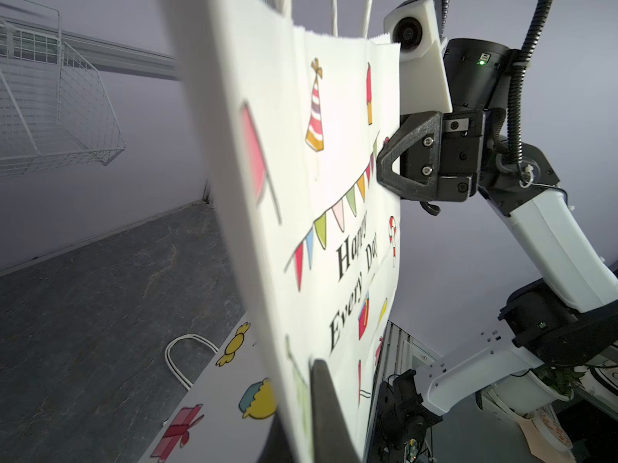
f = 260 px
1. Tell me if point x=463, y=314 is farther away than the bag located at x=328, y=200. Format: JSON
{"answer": true}
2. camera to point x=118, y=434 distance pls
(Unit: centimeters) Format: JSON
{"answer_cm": 37.5}
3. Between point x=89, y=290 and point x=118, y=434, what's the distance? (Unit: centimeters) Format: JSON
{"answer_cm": 26.3}
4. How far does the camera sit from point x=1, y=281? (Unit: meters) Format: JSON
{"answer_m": 0.450}
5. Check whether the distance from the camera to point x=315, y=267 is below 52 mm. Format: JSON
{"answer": false}
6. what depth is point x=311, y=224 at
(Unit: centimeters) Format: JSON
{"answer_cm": 8.9}
